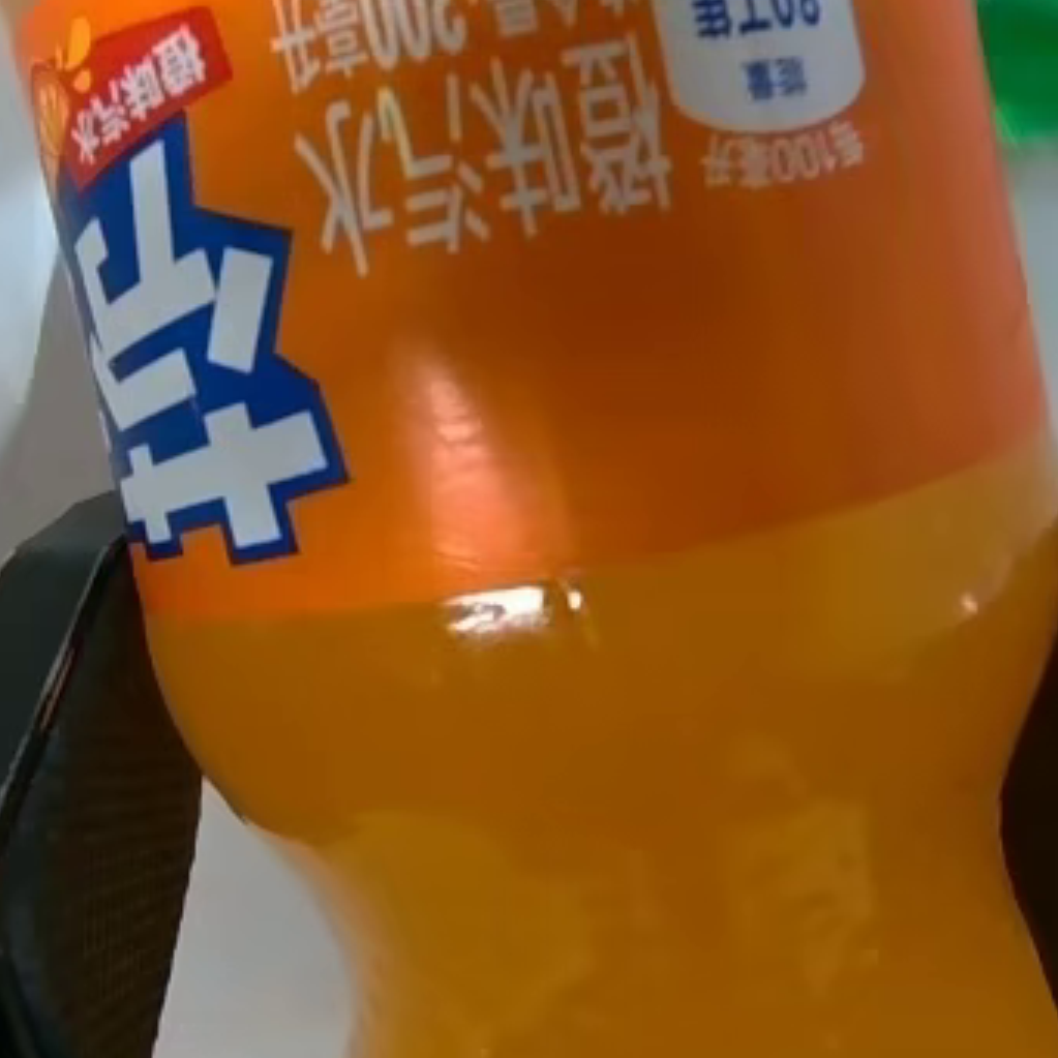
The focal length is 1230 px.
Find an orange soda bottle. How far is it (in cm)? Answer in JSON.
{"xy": [541, 373], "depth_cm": 6.0}
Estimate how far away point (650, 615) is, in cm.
6.0
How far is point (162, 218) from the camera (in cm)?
6.5
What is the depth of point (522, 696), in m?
0.06
